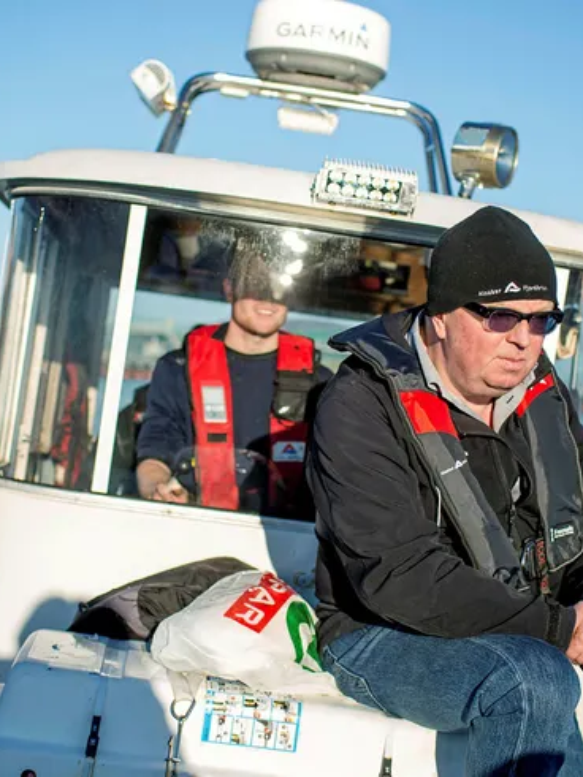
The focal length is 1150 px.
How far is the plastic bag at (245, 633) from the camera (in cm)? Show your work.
Edge pixels: (149, 647), (340, 692)
Physical size ≈ 40.8 cm
Size in pixels = √((340 - 149)² + (692 - 647)²) = 196 px
Depth = focal length · physical size / size in pixels = 1150 · 40.8 / 196 = 239.4 cm
